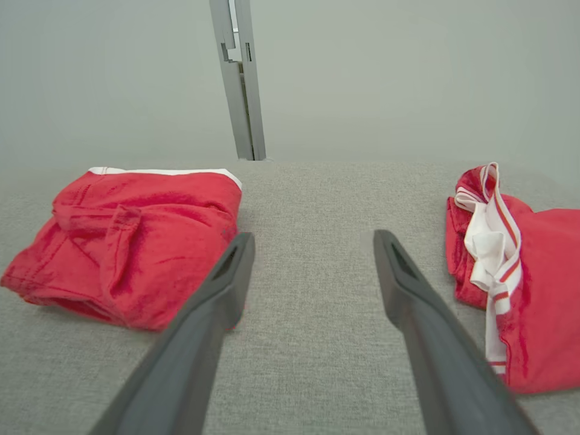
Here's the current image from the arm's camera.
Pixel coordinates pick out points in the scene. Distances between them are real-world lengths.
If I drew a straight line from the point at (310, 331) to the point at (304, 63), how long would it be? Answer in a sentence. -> A straight line from the point at (310, 331) to the point at (304, 63) would be 59.7 centimeters long.
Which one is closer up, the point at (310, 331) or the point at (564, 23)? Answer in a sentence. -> Weighing the point at (310, 331) against the point at (564, 23) for camera distance, the nearer is the point at (310, 331).
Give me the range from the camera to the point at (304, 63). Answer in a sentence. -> In this image, the depth of the point at (304, 63) is roughly 64.2 centimeters.
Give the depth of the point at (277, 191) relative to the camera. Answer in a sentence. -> Looking through the camera, the point at (277, 191) is about 36.9 centimeters away.
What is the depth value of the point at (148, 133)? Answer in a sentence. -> The point at (148, 133) appears at a camera distance of 78.9 centimeters.
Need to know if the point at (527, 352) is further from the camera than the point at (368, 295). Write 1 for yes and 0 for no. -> 0
